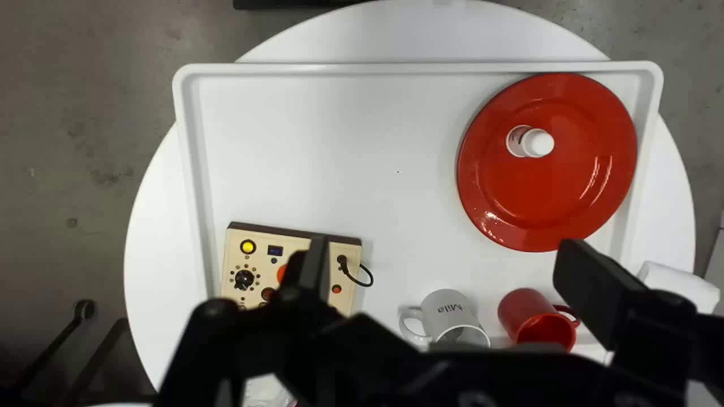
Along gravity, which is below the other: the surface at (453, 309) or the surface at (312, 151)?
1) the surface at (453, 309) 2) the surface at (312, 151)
2
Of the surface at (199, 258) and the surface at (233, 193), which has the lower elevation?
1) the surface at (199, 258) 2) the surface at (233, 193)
2
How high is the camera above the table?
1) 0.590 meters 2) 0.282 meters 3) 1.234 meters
1
